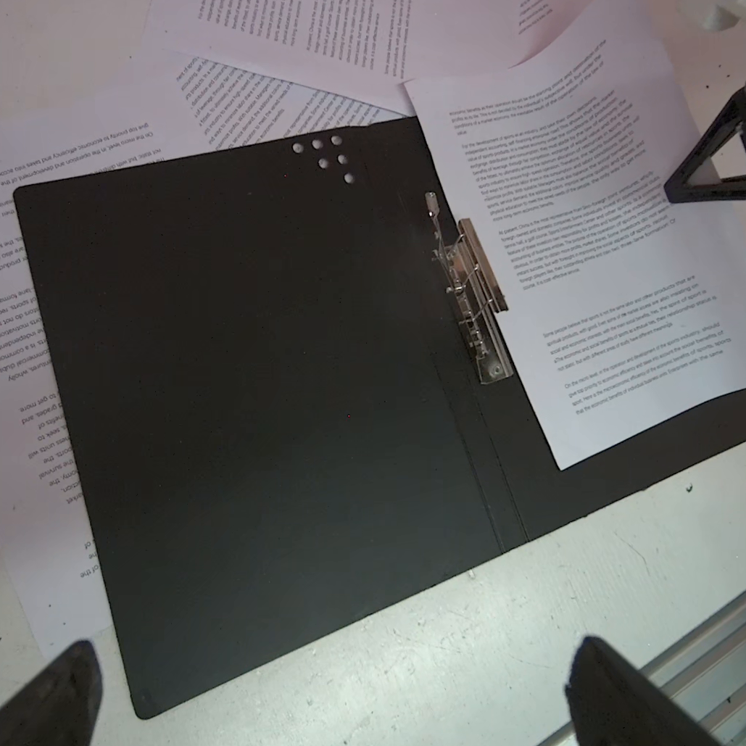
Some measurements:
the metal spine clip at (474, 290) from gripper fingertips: 31.3 centimeters
